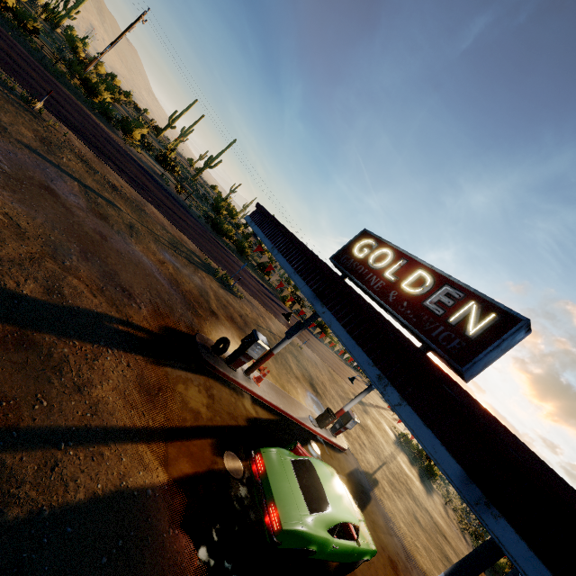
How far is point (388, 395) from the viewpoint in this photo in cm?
380

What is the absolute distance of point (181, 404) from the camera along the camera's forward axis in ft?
23.5

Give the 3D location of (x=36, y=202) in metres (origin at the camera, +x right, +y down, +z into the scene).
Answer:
(-6.91, -2.36, 7.91)

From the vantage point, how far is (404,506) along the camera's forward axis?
692 inches

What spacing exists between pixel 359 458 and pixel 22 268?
1793 cm

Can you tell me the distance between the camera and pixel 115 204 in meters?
12.4

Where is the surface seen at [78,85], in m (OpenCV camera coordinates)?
(-16.79, -16.28, 23.11)

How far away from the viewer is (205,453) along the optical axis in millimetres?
6520

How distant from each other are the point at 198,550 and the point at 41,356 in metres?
4.16

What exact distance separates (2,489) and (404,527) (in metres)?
17.9

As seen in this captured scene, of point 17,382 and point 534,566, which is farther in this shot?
point 17,382

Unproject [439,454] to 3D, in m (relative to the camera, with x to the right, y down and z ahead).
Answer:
(1.64, 1.81, 3.12)

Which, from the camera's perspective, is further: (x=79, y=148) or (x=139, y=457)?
(x=79, y=148)

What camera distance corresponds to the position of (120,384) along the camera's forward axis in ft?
19.2

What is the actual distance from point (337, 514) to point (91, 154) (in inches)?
704

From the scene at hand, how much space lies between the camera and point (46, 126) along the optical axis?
474 inches

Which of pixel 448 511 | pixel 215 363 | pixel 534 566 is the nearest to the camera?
pixel 534 566

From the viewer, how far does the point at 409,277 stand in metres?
7.35

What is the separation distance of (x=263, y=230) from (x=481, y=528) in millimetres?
50007

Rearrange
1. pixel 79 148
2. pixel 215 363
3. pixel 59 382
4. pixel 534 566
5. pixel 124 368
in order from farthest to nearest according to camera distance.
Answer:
1. pixel 79 148
2. pixel 215 363
3. pixel 124 368
4. pixel 59 382
5. pixel 534 566

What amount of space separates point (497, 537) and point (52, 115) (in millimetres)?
19798

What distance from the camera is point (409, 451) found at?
115ft

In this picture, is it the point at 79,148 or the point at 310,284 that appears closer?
the point at 310,284
